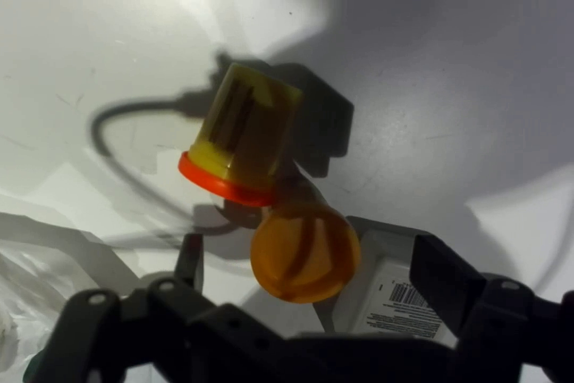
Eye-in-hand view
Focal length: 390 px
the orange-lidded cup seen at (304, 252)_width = 5.3 centimetres
